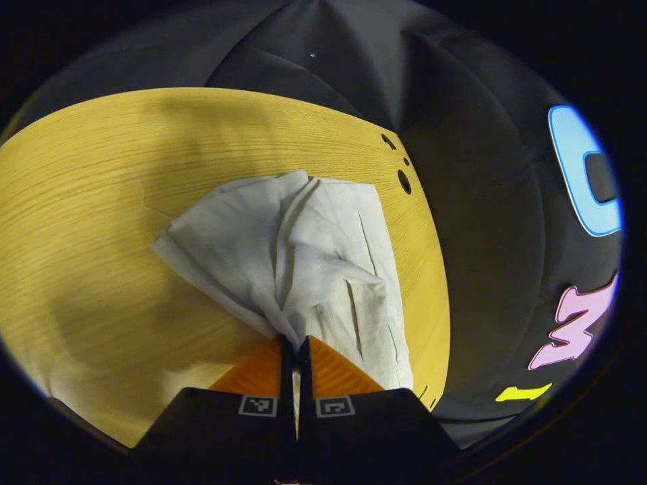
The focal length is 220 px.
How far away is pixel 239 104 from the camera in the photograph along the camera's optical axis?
0.152m

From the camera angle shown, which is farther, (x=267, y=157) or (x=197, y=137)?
(x=267, y=157)

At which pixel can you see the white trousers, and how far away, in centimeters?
(298, 256), 15.5 centimeters

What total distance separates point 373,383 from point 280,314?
76mm

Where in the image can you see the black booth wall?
[473,202]

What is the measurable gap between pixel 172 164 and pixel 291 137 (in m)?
0.123

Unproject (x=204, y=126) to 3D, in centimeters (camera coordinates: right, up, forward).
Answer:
(-8.9, 10.5, 12.6)

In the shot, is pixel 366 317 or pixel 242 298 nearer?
pixel 242 298

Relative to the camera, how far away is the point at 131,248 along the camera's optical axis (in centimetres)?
8.2

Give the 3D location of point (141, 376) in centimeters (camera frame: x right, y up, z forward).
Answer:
(-10.2, -8.9, 6.5)

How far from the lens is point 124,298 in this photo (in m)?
0.074

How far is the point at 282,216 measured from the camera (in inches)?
6.17

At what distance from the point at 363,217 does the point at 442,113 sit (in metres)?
0.363

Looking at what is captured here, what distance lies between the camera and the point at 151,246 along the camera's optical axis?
3.64 inches

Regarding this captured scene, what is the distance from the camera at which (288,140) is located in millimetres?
187

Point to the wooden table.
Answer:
[89, 256]

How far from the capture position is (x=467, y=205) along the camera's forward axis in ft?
1.278

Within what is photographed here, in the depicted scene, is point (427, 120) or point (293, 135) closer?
point (293, 135)

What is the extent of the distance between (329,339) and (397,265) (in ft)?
0.539

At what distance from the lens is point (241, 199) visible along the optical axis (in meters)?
0.137
